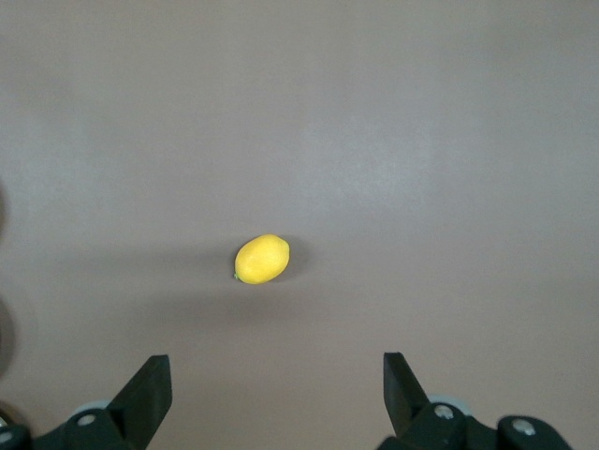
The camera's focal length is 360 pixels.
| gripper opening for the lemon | 7.5 centimeters |
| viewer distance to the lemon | 50.6 centimeters |
